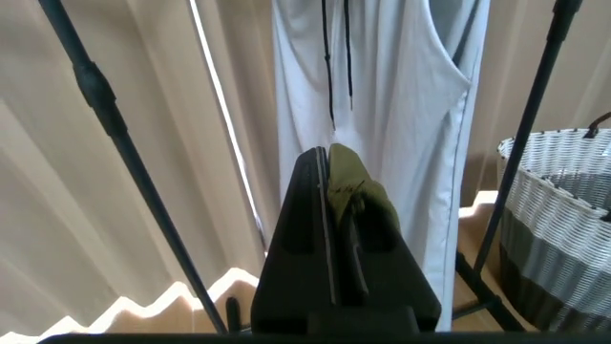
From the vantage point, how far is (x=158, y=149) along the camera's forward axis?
29.67 inches

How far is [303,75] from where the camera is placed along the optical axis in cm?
51.9

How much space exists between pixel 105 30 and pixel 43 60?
129mm

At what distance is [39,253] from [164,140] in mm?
481

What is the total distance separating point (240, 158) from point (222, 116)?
4.83 inches

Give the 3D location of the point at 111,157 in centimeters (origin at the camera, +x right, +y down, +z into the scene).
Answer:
(-44.5, -4.1, 72.4)

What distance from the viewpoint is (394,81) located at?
0.371m

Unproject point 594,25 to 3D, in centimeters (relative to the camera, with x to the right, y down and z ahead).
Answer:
(81.4, -41.4, 84.4)

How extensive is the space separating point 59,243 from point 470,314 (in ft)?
3.874

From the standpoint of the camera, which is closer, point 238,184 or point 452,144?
point 452,144

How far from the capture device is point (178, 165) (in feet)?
2.645

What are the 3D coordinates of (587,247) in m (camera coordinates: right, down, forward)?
(0.588, 0.150, 0.624)

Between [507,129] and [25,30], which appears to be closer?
[25,30]

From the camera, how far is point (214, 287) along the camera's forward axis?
1093 mm

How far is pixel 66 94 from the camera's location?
2.034ft

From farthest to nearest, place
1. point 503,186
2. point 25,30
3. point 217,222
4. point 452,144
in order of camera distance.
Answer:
point 217,222 → point 503,186 → point 25,30 → point 452,144

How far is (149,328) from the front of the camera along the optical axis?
3.380ft

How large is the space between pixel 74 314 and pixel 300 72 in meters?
1.069

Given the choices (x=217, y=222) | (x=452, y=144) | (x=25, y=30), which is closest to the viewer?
(x=452, y=144)

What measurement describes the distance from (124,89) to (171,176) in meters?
0.246

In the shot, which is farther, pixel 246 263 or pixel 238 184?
pixel 246 263

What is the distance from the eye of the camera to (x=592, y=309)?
2.343 feet

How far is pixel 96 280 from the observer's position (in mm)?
942
